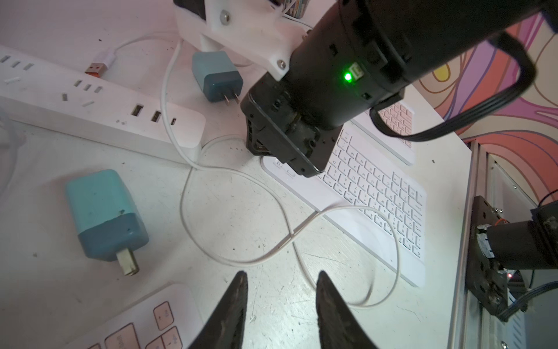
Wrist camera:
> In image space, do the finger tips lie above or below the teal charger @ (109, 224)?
Below.
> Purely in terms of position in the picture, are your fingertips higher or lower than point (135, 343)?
Higher.
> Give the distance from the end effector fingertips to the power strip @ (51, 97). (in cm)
Approx. 19.5 cm.
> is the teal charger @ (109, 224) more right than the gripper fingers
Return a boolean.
False
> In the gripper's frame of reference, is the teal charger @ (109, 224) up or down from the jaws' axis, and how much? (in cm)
1.2 cm up.
